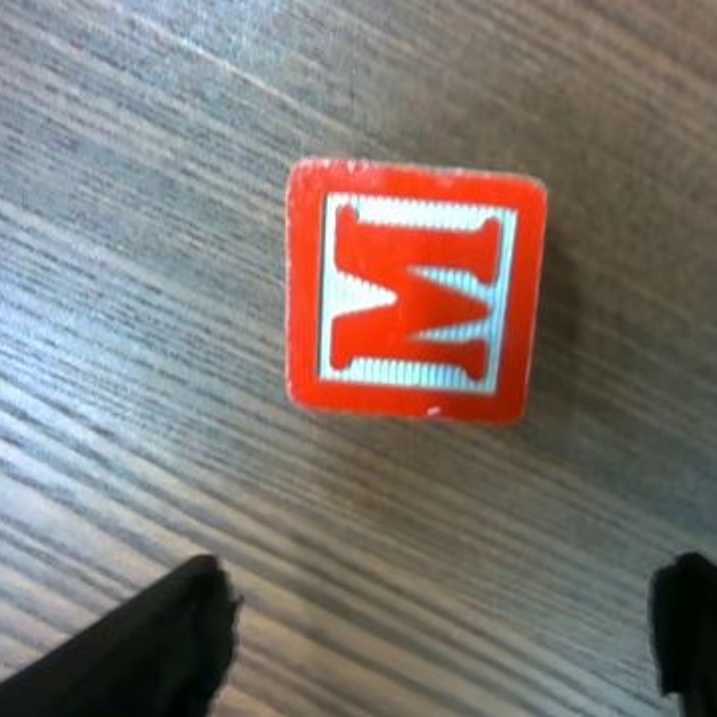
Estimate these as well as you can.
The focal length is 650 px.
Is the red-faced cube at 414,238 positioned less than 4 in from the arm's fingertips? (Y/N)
Y
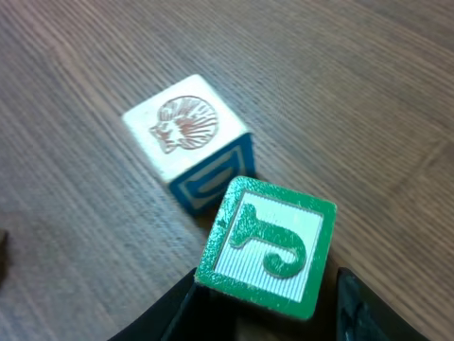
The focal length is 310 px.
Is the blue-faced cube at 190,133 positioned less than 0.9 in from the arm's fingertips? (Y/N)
N
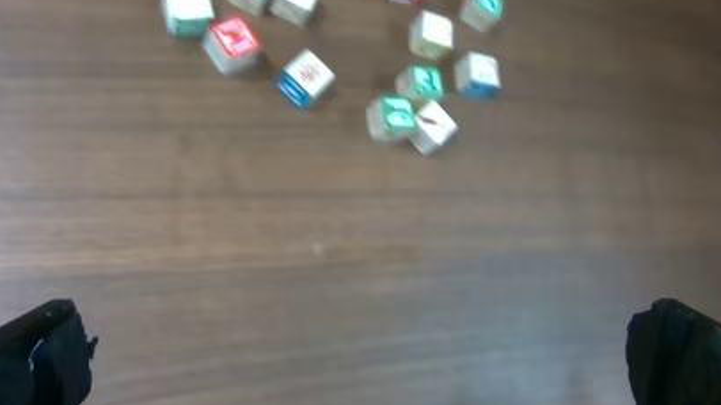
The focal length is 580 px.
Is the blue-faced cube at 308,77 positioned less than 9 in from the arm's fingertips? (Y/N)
N
